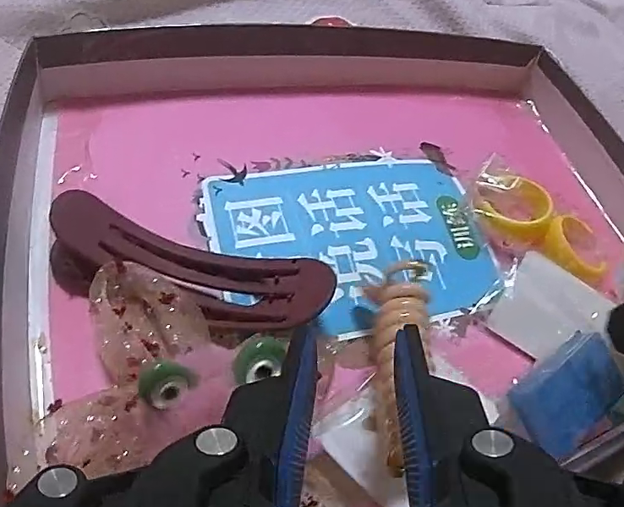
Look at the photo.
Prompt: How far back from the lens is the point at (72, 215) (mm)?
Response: Approximately 172 mm.

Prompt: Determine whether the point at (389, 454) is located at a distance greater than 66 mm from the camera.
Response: Yes.

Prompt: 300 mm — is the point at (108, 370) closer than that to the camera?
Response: Yes.

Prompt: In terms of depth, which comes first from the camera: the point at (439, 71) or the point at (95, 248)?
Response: The point at (95, 248) is nearer the lens.

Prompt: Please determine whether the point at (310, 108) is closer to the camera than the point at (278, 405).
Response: No.

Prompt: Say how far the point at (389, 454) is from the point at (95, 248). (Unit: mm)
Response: Around 118 mm.

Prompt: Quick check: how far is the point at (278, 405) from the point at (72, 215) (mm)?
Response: It's about 119 mm.

